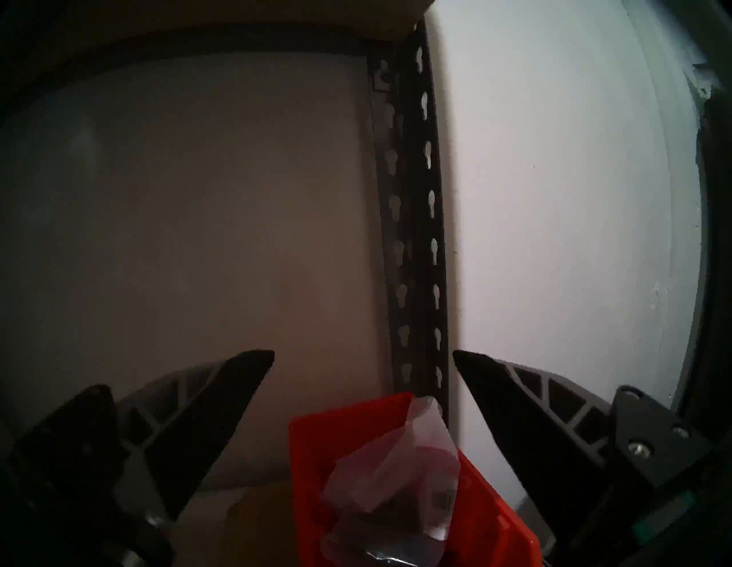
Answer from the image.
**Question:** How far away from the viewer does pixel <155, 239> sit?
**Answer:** The distance between the lens and pixel <155, 239> is 191 mm.

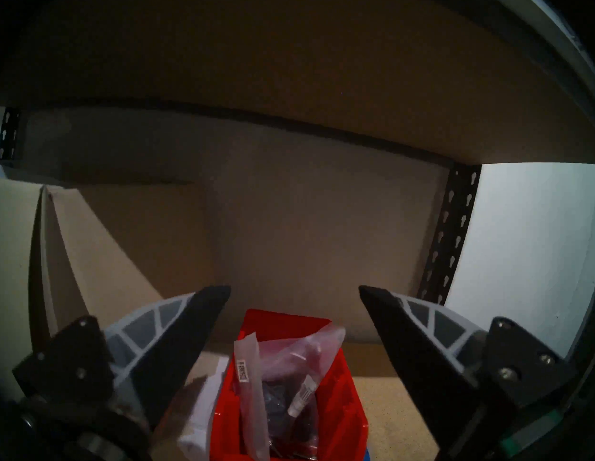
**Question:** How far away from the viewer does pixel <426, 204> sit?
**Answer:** The distance between the lens and pixel <426, 204> is 405 mm.

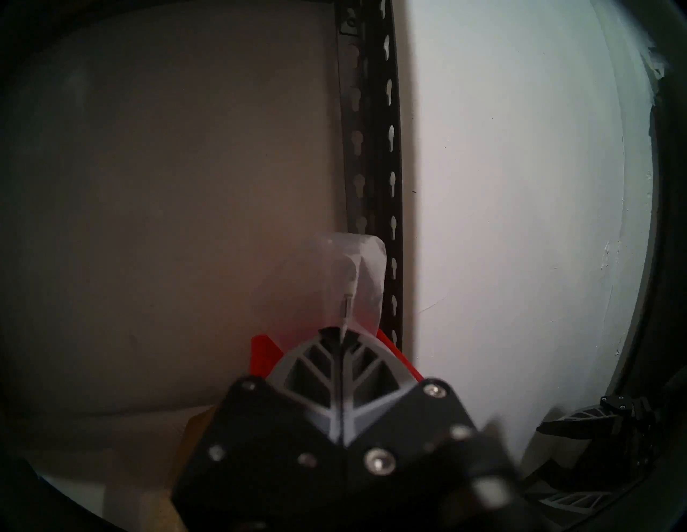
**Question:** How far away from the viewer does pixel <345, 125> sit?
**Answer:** The distance between the lens and pixel <345, 125> is 223 mm.

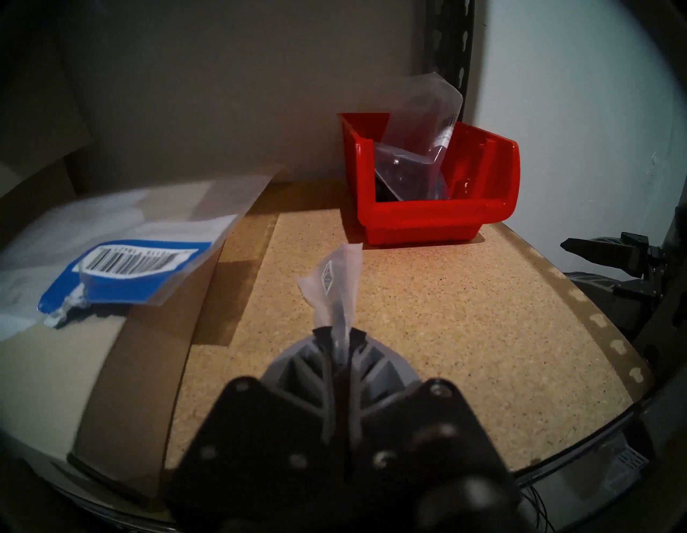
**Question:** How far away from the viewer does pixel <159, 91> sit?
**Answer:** The distance between the lens and pixel <159, 91> is 242 mm.

